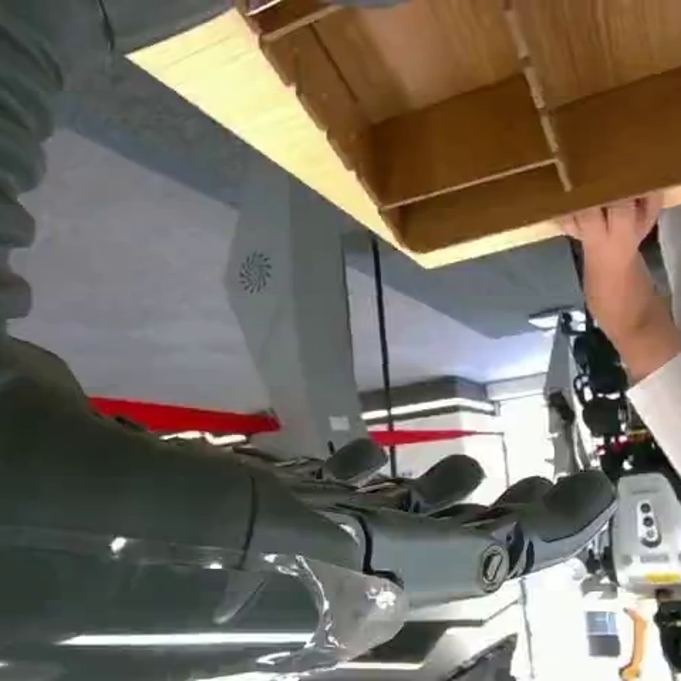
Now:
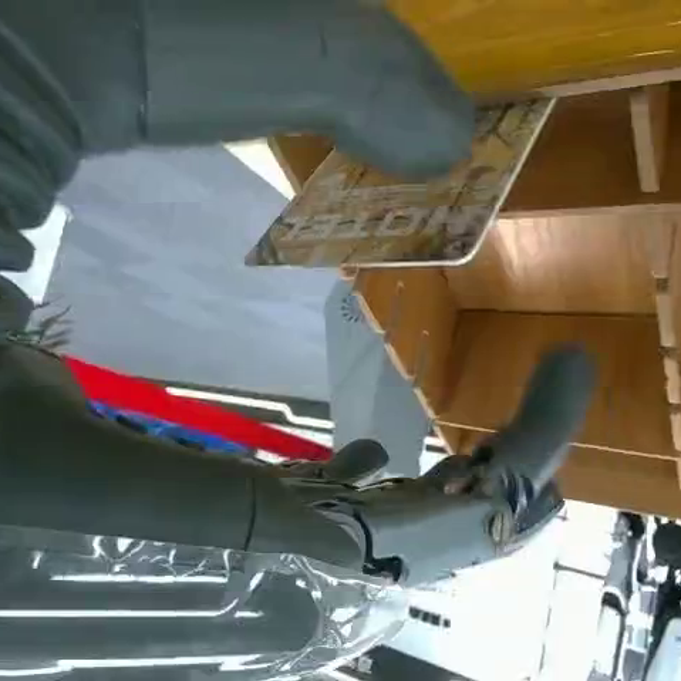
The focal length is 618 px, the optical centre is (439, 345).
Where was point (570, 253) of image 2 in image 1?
[440, 37]
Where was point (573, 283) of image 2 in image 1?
[449, 68]
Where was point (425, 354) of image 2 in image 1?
[358, 154]
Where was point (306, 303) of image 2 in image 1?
[199, 313]
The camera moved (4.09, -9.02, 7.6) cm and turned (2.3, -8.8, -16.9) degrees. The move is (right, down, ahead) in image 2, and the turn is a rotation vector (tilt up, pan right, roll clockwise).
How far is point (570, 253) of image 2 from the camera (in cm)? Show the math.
Match in image 1: (440, 37)
Lens distortion: small
Without the rotation = (440, 37) rotated by (-2.3, 8.8, 16.9) degrees = (620, 88)
Shift in y = 88 - 253 = -165 px
Pixels from centre = 88 - 345 = -257 px
Depth = (focal length * move down - pixels from centre * move ahead) / shift = (618 * (-9.02) - (-257) * 7.6) / (-165) = (-5574.36 - (-1953.2)) / (-165) = -3621.16 / (-165) = 21.9 cm
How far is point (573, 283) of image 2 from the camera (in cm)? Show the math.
Match in image 1: (449, 68)
Lens distortion: small
Without the rotation = (449, 68) rotated by (-2.3, 8.8, 16.9) degrees = (620, 120)
Shift in y = 120 - 283 = -163 px
Pixels from centre = 120 - 345 = -225 px
Depth = (focal length * move down - pixels from centre * move ahead) / shift = (618 * (-9.02) - (-225) * 7.6) / (-163) = (-5574.36 - (-1710)) / (-163) = -3864.36 / (-163) = 23.7 cm
